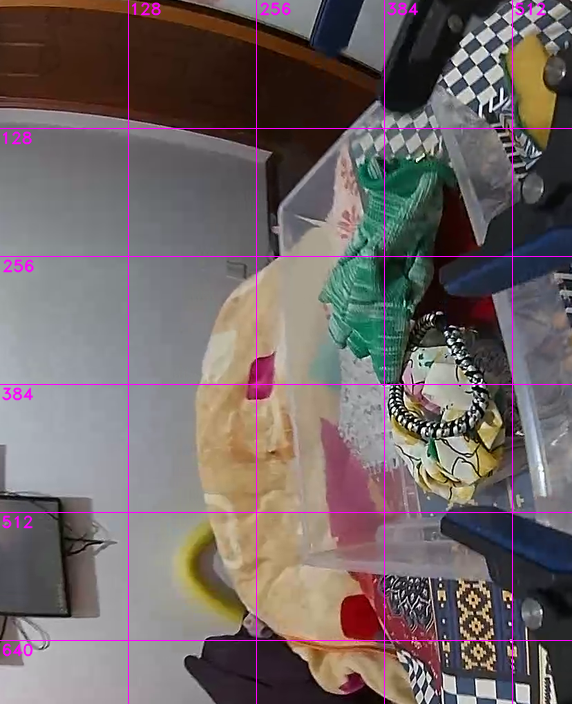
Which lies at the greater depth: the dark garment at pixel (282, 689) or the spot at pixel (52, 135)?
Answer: spot at pixel (52, 135)
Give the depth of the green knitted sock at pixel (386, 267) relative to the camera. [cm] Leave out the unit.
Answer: 18.5
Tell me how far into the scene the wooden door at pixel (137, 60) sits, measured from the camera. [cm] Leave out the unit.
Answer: 162.0
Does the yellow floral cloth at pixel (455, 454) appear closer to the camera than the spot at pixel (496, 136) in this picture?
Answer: yep
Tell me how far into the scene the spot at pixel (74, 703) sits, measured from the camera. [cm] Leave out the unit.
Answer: 92.4
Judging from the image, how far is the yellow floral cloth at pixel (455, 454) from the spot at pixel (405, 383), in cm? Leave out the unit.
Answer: 4.2
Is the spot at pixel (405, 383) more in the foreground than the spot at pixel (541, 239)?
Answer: nope
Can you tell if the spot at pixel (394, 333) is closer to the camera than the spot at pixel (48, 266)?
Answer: yep
